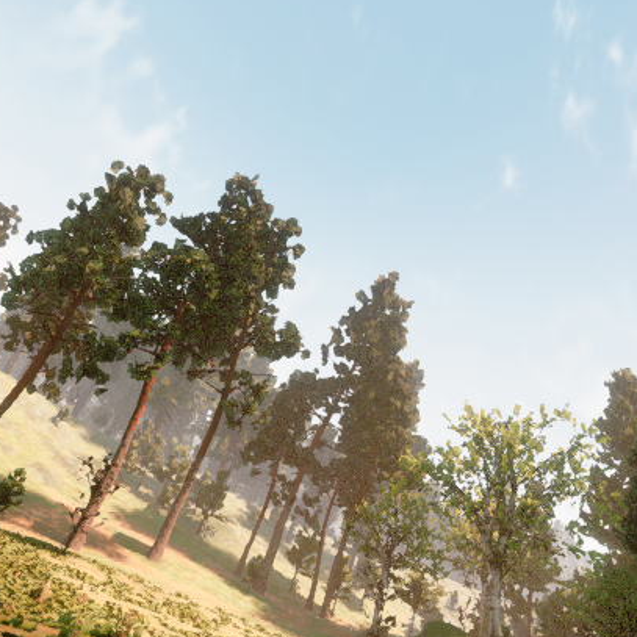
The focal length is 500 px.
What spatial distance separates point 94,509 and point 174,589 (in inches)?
326

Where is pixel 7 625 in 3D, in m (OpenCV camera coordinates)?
(-6.14, 5.99, 9.81)

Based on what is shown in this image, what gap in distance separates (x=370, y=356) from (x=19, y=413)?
52061 millimetres

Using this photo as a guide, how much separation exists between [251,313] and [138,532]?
26500 millimetres

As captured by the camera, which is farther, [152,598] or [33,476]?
[33,476]

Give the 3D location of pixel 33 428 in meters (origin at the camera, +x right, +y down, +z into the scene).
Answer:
(-41.26, 15.59, 71.33)

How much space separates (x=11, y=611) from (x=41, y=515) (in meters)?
29.7

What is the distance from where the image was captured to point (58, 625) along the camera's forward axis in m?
11.5

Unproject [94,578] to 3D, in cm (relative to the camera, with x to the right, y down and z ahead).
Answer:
(-1225, 1405, 2726)

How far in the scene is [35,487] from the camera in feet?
167

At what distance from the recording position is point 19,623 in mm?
10002

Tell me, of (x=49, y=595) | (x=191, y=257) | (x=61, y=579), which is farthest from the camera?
(x=191, y=257)

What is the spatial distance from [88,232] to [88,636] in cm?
3535

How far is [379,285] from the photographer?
7167cm

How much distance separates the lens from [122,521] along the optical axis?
54.5 m

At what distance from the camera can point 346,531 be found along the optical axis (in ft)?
172

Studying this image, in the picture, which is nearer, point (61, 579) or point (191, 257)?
point (61, 579)

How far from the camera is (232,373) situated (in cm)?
4978

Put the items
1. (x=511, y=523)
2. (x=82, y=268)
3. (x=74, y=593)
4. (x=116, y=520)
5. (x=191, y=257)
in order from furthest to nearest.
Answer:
(x=116, y=520), (x=511, y=523), (x=191, y=257), (x=82, y=268), (x=74, y=593)

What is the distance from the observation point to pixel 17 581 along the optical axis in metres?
20.4

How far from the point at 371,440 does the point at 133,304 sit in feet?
106

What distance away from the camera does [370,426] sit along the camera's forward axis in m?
58.8

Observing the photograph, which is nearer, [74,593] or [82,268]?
[74,593]
